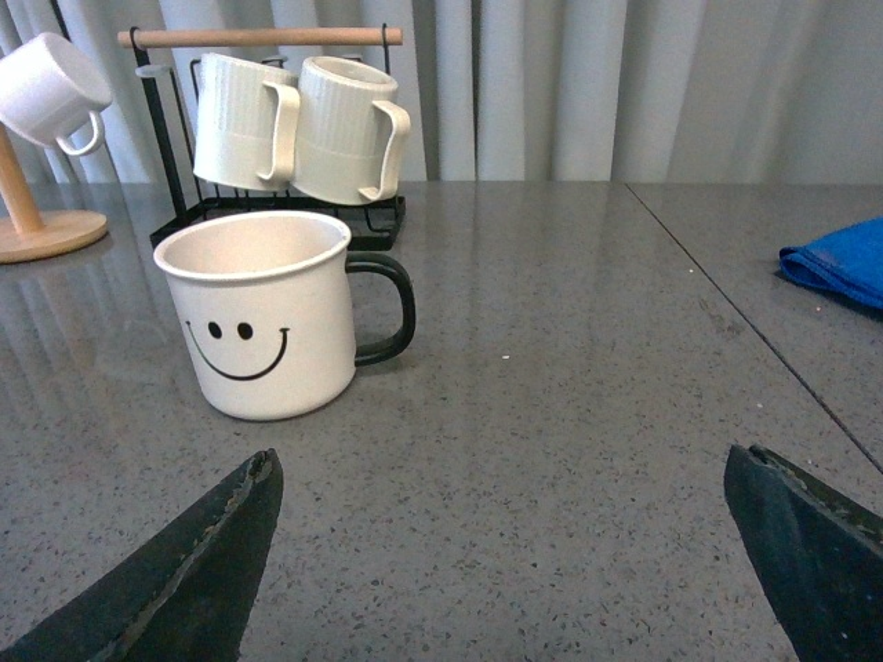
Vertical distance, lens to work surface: 181 mm
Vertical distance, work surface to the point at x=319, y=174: 74 mm
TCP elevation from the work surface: 111 mm
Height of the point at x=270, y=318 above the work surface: 64 mm
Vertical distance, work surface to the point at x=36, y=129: 106 mm
